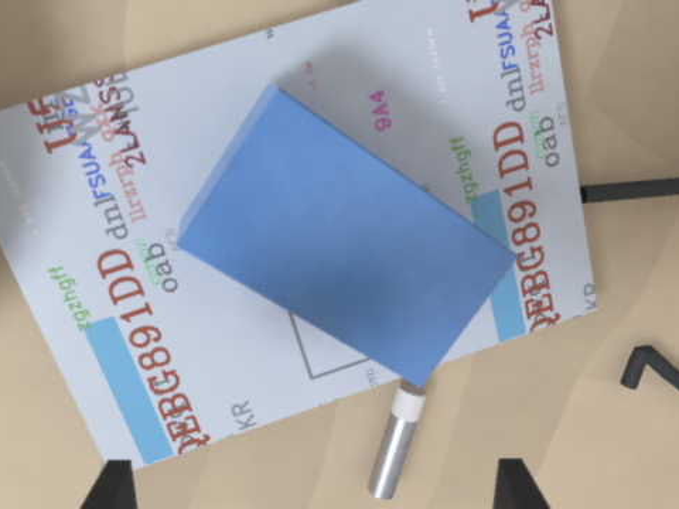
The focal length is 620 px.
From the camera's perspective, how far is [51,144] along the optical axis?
0.571ft

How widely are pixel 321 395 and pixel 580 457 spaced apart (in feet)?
0.386

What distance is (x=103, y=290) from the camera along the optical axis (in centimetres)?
18.9

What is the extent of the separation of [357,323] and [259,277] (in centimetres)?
3.1

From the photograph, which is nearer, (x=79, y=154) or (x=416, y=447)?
(x=79, y=154)

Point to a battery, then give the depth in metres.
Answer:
[396,440], 0.225 metres

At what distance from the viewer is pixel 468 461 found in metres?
0.247

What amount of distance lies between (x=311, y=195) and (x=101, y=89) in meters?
0.069

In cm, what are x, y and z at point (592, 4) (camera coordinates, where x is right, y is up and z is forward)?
(8.1, 8.0, 20.4)

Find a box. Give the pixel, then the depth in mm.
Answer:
(341, 239), 166 mm

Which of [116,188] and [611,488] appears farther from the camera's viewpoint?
[611,488]

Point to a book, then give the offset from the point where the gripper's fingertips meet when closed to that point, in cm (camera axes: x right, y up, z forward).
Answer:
(161, 136), offset (-4.6, 8.9, 4.2)

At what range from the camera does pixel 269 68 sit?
180 mm

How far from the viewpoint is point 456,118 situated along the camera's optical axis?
7.69 inches

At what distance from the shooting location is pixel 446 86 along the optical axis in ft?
0.630

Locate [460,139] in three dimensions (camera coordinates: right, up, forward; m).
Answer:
(0.038, 0.036, 0.198)

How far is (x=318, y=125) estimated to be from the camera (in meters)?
0.156

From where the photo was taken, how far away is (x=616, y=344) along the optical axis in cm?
24.4

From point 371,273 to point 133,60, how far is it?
0.309 ft

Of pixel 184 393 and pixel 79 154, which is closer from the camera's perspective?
pixel 79 154
